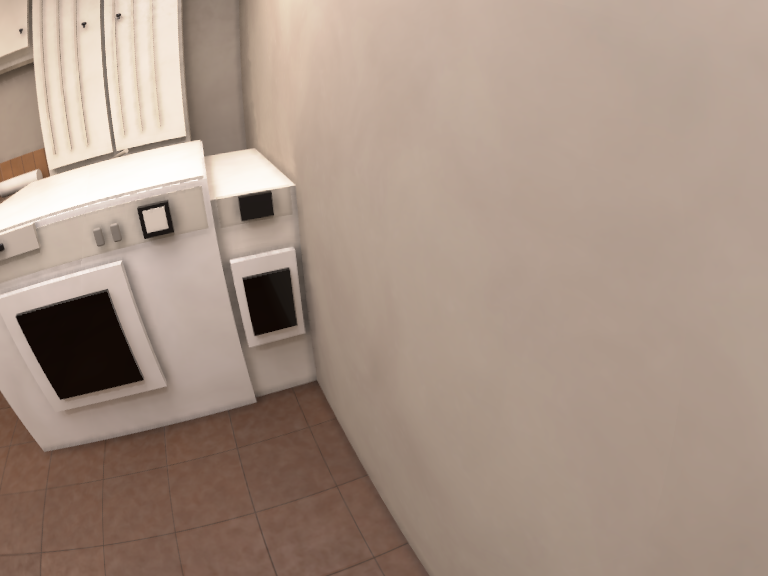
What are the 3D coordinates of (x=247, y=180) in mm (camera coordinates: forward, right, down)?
(1325, -504, -397)

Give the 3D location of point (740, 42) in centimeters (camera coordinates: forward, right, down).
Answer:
(13.3, 22.8, -15.7)

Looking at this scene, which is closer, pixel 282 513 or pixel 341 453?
pixel 282 513

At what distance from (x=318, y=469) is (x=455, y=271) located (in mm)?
1073

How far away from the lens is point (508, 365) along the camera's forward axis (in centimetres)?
45.0

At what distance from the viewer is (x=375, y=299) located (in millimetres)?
805

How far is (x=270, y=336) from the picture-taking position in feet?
4.686

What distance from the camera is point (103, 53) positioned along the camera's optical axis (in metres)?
1.436

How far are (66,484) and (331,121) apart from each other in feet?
5.445

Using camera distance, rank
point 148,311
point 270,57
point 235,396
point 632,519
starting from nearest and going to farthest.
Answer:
point 632,519
point 148,311
point 270,57
point 235,396

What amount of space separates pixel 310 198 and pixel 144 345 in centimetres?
78.1

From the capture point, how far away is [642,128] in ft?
0.750

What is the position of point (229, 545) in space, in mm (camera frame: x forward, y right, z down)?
(979, -497, 828)

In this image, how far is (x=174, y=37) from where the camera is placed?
1568mm

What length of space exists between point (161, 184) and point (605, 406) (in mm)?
1208

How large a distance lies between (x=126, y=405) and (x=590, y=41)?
5.623 feet

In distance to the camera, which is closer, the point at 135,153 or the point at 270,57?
the point at 270,57

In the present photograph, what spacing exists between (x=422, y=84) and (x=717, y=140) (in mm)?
384

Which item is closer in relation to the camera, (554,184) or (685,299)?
(685,299)

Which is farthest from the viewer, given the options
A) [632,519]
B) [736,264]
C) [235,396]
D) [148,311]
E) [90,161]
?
[90,161]

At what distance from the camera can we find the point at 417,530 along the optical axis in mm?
920

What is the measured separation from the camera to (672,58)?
0.184m

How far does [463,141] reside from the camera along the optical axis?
43.1 centimetres
